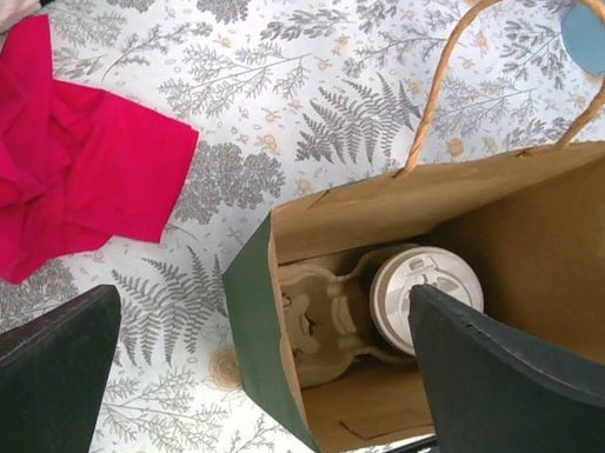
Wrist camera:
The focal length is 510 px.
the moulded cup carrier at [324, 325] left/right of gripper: Right
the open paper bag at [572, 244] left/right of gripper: Right
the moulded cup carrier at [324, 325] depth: 46.3cm
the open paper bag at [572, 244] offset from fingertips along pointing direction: 11.8cm
